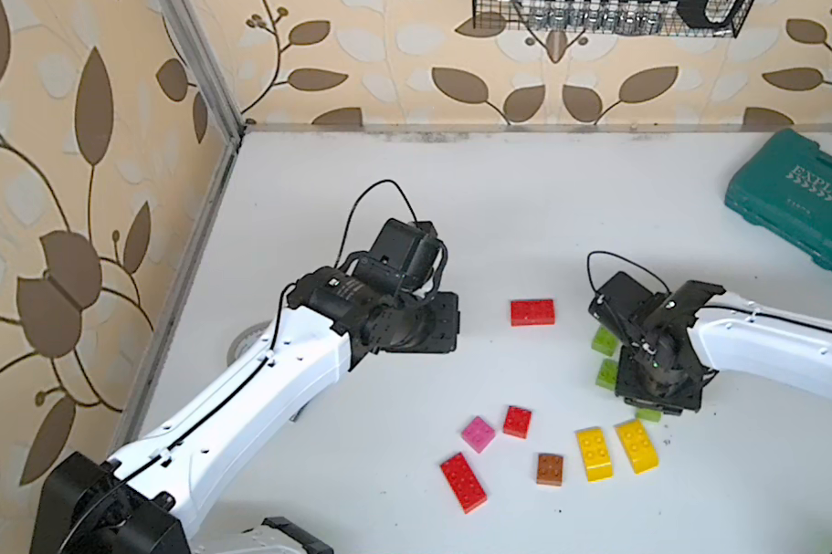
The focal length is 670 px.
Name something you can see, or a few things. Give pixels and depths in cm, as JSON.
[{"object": "red long lego brick", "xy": [526, 312], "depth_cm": 97.3}, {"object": "yellow lego brick", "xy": [599, 466], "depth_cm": 84.5}, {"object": "long red lego", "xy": [456, 470], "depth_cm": 83.5}, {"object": "green plastic tool case", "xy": [826, 209], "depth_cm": 105.0}, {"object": "pink lego brick", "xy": [479, 433], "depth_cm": 86.7}, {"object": "orange lego brick", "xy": [549, 468], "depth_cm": 83.7}]
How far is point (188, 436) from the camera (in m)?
0.451
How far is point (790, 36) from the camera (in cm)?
111.1
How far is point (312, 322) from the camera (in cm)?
55.0
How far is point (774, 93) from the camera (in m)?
1.190
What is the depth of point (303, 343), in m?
0.530
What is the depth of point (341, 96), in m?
1.207
